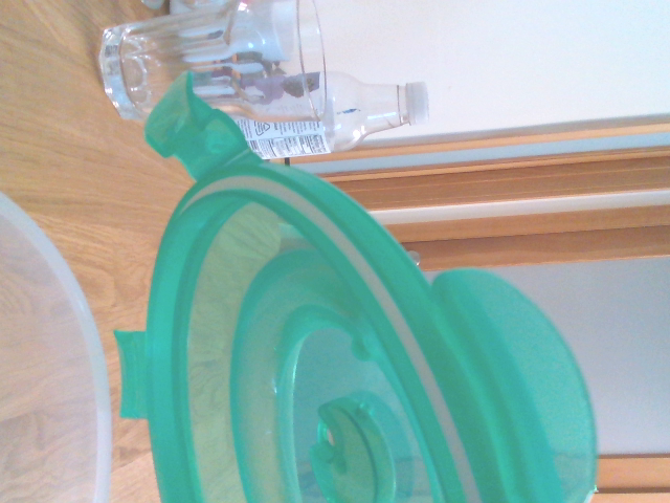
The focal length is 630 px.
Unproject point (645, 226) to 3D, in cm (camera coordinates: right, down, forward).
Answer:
(102.0, -6.4, 211.9)

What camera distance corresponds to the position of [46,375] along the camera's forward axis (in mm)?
295

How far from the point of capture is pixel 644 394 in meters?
2.189

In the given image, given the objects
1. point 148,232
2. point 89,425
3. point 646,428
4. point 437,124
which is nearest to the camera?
point 89,425

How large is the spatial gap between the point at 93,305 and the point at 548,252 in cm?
199.5

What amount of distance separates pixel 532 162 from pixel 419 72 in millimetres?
1160

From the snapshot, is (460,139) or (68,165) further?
(460,139)

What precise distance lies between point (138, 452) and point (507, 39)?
2.163 ft

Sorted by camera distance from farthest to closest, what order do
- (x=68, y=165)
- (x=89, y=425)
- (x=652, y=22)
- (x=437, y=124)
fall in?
(x=437, y=124) → (x=652, y=22) → (x=68, y=165) → (x=89, y=425)

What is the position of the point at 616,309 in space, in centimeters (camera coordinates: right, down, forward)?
(94.9, 21.6, 217.7)

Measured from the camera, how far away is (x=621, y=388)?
2213 mm

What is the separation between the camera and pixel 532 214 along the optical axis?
2155 millimetres

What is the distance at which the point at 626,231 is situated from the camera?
2.143 meters

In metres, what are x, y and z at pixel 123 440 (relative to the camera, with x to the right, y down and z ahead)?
(-0.138, 0.126, 0.413)

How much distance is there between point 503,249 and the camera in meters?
2.205

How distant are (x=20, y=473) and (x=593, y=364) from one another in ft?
7.261

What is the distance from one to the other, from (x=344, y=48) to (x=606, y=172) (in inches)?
55.71

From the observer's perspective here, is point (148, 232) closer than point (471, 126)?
Yes

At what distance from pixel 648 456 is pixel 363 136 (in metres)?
2.152

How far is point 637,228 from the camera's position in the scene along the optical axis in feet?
7.011

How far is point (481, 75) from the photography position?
904 millimetres

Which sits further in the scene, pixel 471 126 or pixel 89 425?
pixel 471 126

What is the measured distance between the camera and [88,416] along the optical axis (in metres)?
0.282
